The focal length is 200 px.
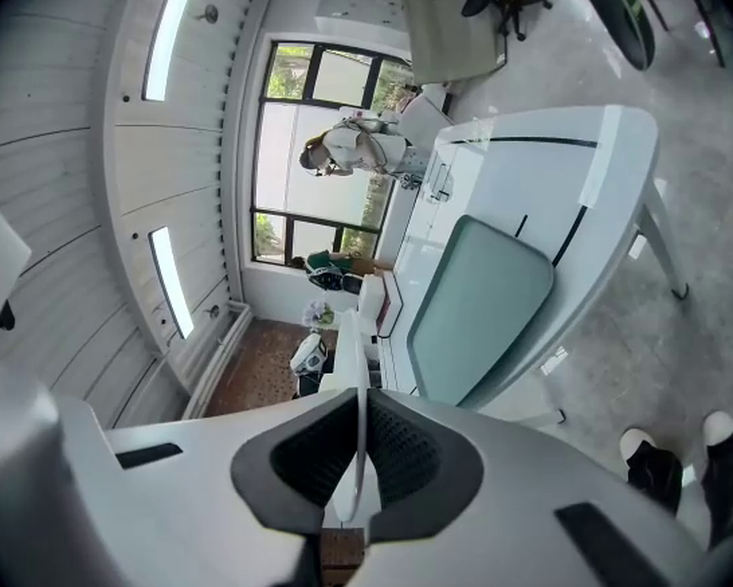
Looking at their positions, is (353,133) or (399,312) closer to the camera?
(399,312)

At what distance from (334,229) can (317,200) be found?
1.722 ft

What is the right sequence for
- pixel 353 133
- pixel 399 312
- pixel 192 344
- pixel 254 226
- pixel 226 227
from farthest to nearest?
1. pixel 254 226
2. pixel 226 227
3. pixel 192 344
4. pixel 353 133
5. pixel 399 312

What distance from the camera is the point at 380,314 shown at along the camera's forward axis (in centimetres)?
72.0

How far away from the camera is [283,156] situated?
2.570 m

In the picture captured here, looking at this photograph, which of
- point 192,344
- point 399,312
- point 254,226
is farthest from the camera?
point 254,226

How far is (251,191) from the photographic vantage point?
2798 mm

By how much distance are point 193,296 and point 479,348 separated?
3277 millimetres

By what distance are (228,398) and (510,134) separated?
3682 millimetres

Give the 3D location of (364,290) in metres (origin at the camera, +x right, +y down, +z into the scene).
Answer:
(-0.007, -0.010, 0.723)

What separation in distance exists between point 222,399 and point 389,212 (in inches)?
146.64

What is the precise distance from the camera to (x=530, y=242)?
0.697 feet

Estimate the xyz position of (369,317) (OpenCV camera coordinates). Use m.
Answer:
(0.012, 0.090, 0.746)

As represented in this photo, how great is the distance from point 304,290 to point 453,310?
132.79 inches

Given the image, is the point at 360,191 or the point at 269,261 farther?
the point at 269,261

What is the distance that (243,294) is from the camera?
3.533 meters

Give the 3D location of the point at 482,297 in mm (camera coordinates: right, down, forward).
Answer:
(181, 6, 292)

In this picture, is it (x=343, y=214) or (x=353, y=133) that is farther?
(x=343, y=214)

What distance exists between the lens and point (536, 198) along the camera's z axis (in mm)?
202

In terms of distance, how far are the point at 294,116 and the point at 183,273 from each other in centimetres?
259.4

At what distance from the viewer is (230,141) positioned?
2038 mm

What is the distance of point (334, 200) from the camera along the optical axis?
2.979 metres

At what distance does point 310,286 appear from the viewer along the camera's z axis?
344.6 cm
